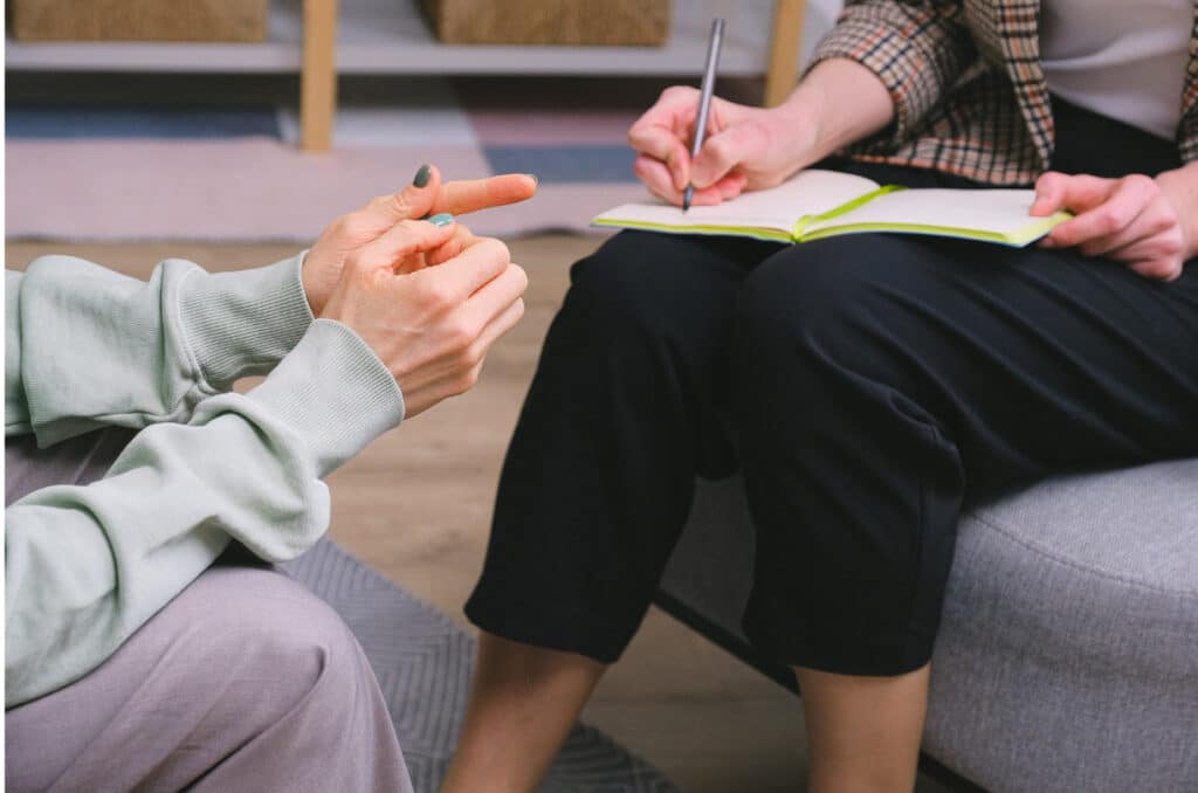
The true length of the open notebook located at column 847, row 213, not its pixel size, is 29 cm.
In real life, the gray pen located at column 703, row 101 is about 12 cm long.
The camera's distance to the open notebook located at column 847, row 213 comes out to 140 cm.
